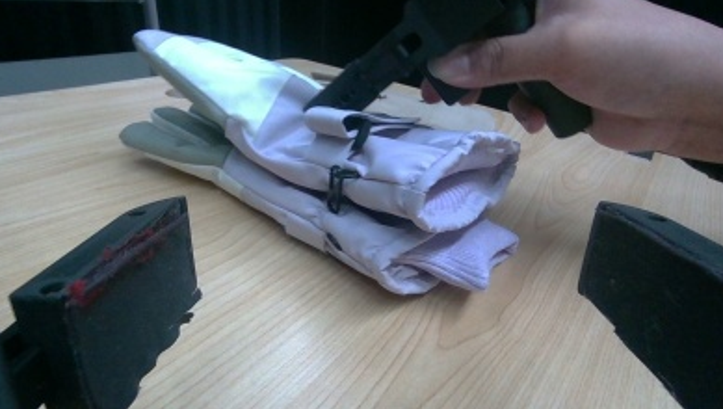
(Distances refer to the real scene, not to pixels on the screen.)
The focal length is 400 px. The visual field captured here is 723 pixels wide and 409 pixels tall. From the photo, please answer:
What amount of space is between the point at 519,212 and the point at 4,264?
0.29m

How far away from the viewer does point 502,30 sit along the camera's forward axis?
0.607 feet

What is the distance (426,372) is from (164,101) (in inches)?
15.30

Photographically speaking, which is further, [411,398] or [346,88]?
[346,88]

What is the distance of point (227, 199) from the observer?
0.26m

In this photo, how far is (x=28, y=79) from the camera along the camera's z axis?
1215mm

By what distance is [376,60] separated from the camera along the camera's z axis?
193mm

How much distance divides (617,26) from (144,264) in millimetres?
195

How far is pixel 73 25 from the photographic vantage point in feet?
4.05

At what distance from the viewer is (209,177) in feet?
0.84

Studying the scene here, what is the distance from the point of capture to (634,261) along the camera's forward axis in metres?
0.08

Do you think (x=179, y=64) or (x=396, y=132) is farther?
(x=179, y=64)

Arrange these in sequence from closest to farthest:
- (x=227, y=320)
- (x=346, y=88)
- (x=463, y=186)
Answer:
(x=227, y=320)
(x=463, y=186)
(x=346, y=88)

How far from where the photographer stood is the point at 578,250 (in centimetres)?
24.2

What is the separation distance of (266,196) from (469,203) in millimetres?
112

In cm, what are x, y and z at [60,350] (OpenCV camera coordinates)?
(-4.2, 2.0, 5.5)

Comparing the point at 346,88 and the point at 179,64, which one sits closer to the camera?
the point at 346,88

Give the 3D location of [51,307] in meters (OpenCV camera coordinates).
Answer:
(-0.042, 0.014, 0.053)

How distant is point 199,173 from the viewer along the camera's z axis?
0.852 feet

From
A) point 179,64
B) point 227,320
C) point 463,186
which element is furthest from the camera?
point 179,64

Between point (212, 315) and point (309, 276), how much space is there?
4.9cm

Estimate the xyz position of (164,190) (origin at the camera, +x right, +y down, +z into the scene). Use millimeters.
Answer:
(-128, -9, 258)

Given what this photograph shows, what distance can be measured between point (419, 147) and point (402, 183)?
0.082 feet
